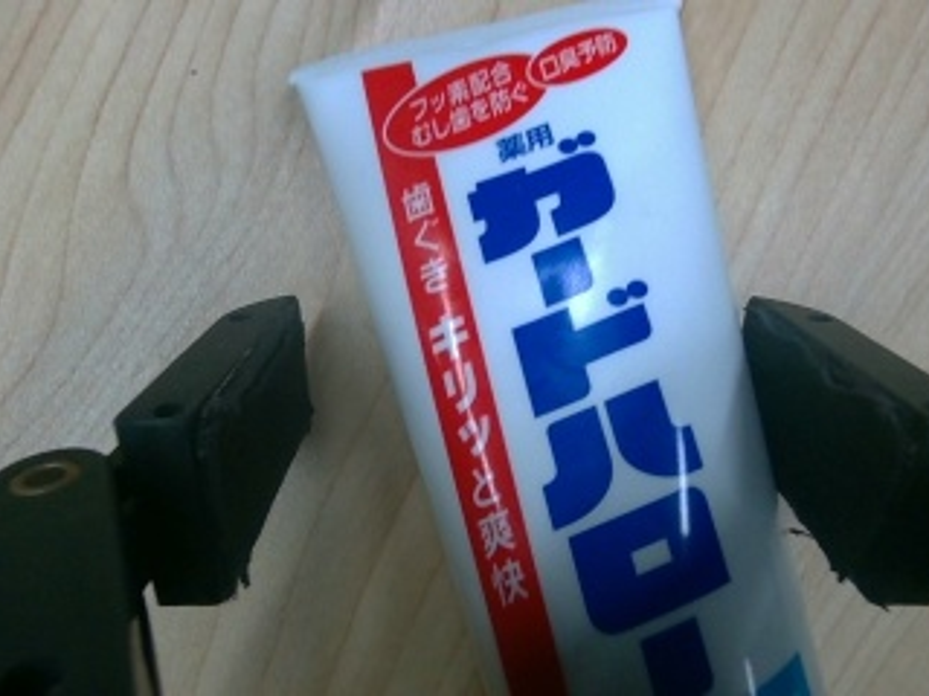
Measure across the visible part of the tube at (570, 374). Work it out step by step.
Actual size ≈ 4.4 cm
Edge pixels: (404, 409), (740, 339)
Size in pixels = √((740 − 404)² + (409 − 339)²) = 343 px
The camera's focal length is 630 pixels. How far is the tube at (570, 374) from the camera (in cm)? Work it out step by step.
Depth = focal length × actual size ÷ size in pixels = 630 × 4.4 ÷ 343 = 8.1 cm
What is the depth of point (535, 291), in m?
0.082
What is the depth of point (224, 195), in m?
0.105
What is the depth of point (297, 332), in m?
0.086
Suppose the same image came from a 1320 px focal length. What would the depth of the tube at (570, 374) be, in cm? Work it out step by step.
Depth = focal length × actual size ÷ size in pixels = 1320 × 4.4 ÷ 343 = 16.9 cm
